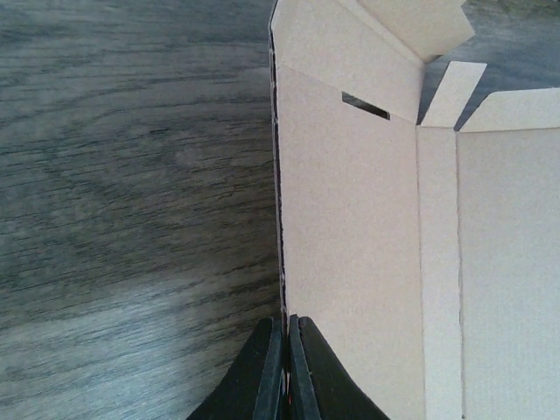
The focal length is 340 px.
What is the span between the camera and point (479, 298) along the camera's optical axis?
219 millimetres

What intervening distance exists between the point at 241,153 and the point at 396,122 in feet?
0.289

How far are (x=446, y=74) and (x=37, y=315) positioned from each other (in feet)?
0.729

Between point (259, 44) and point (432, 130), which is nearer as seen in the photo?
point (259, 44)

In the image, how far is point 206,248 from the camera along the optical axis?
0.151m

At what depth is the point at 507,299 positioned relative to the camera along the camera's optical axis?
22.0cm

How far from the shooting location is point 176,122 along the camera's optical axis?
0.145 metres

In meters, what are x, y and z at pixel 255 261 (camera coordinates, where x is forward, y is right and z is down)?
(0.162, -0.013, 0.023)

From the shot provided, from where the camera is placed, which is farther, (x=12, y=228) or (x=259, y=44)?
(x=259, y=44)

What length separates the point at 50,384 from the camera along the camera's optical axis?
0.409ft

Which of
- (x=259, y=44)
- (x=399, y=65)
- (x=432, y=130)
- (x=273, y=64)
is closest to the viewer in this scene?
(x=273, y=64)

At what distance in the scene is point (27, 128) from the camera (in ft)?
0.397

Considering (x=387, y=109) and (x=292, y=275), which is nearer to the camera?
(x=292, y=275)

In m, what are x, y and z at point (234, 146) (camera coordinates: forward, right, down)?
(0.156, -0.023, -0.030)

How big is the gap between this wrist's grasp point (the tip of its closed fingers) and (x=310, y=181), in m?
0.055

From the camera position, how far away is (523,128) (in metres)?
0.217

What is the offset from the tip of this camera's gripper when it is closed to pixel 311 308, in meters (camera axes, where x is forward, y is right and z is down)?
(0.028, 0.010, -0.001)

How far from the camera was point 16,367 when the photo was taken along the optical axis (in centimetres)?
12.0

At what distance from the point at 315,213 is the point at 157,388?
0.099 m

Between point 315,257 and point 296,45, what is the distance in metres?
0.075

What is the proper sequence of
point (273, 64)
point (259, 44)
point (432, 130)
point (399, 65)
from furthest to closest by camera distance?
point (432, 130), point (399, 65), point (259, 44), point (273, 64)

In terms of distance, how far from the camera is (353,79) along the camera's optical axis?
14.9cm

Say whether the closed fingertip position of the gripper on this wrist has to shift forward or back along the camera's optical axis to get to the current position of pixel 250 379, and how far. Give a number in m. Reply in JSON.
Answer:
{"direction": "back", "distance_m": 0.035}

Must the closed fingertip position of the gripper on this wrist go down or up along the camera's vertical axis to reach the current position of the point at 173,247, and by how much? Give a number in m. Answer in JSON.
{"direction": "up", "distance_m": 0.020}

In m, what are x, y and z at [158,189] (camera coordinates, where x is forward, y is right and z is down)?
(0.142, -0.052, -0.010)

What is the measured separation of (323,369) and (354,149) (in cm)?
10.7
